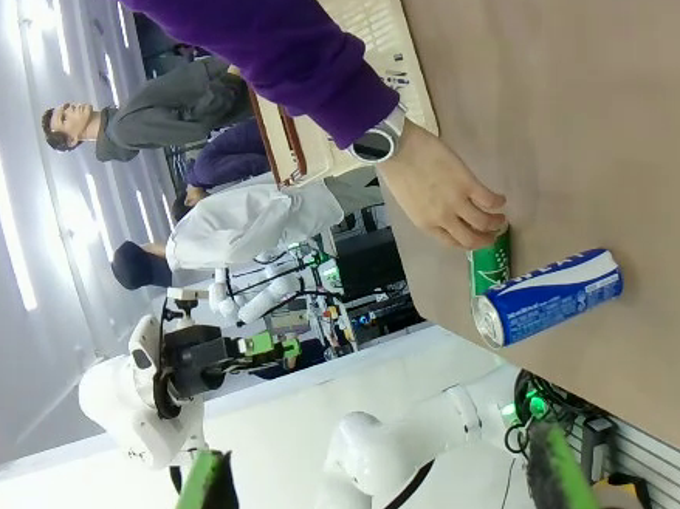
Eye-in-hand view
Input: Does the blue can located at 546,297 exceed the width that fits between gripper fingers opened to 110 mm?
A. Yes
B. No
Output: B
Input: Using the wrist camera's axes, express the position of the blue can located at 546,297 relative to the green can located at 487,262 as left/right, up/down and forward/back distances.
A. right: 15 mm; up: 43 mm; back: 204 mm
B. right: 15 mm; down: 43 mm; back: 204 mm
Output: B
